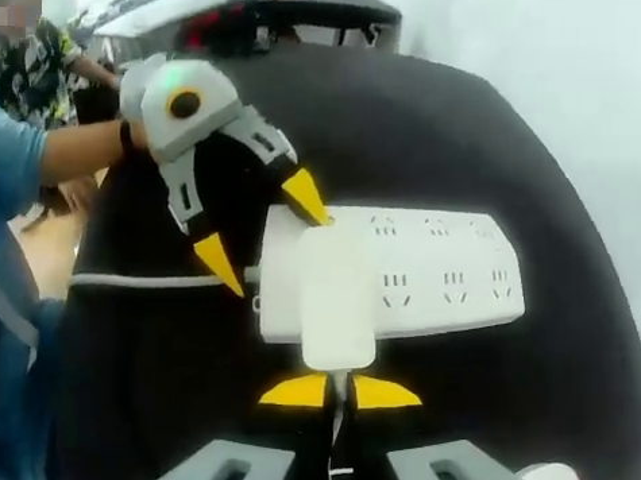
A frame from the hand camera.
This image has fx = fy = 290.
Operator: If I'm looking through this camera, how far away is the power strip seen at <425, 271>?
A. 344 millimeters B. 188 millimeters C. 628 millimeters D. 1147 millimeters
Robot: B.
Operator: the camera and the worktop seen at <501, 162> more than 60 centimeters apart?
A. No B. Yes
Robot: A.
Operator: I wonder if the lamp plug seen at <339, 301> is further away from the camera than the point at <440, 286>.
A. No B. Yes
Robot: A.
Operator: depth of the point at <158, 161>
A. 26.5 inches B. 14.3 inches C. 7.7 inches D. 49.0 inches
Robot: C.
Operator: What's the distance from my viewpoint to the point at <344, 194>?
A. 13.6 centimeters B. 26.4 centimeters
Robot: B.
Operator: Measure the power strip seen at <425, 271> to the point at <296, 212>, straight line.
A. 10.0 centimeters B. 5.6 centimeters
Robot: A.
